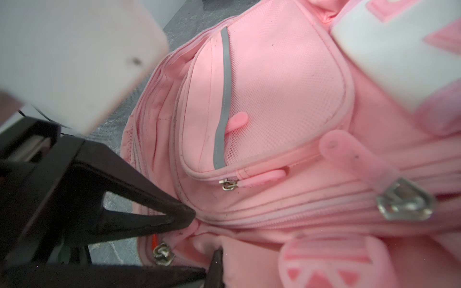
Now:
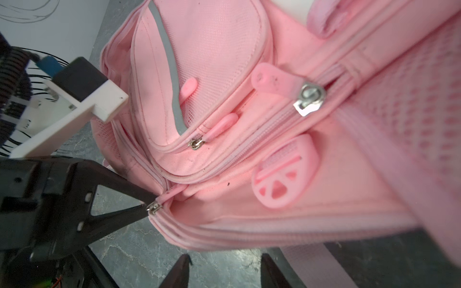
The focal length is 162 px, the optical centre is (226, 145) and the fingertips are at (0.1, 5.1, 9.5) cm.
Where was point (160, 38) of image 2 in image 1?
[222, 62]
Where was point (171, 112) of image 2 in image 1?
[212, 139]
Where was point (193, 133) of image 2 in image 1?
[230, 174]
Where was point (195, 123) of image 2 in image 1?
[235, 165]
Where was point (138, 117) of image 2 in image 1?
[177, 129]
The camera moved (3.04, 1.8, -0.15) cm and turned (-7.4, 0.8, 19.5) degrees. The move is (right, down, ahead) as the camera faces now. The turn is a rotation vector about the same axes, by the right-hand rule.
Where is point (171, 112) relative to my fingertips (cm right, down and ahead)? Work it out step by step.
Match in image 1: (212, 139)
Lens distortion: small
Corrected for the turn = (212, 139) rotated by (7.4, -0.8, -19.5) degrees = (205, 124)
Parallax in x = 205 - 171 = 34 px
Pixels from centre = 205 - 226 = -21 px
Depth = (focal length · move right - pixels from centre · move ahead) / parallax = (162 · 3.04 - (-21) · (-0.15)) / 34 = (492.48 - 3.15) / 34 = 489.33 / 34 = 14.4 cm
Right of the camera ≈ -5.0 cm
Down from the camera ≈ -2.8 cm
Offset = (right, down, depth) - fingertips = (-5.0, -2.8, 14.4) - (0.1, 5.1, 9.5) = (-5.1, -7.9, 4.9) cm
Between the fingers? no
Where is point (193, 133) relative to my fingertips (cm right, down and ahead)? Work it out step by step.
Match in image 1: (230, 174)
Lens distortion: small
Corrected for the turn = (230, 174) rotated by (7.4, -0.8, -19.5) degrees = (234, 151)
Parallax in x = 234 - 193 = 41 px
Pixels from centre = 234 - 226 = 8 px
Depth = (focal length · move right - pixels from centre · move ahead) / parallax = (162 · 3.04 - 8 · (-0.15)) / 41 = (492.48 - (-1.2)) / 41 = 493.68 / 41 = 12.0 cm
Right of the camera = (x - centre x) · depth / focal length = (193 - 226) · 12.0 / 162 = -2.4 cm
Down from the camera = (y - centre y) · depth / focal length = (133 - 145) · 12.0 / 162 = -0.9 cm
Offset = (right, down, depth) - fingertips = (-2.4, -0.9, 12.0) - (0.1, 5.1, 9.5) = (-2.5, -6.0, 2.5) cm
Between the fingers? no
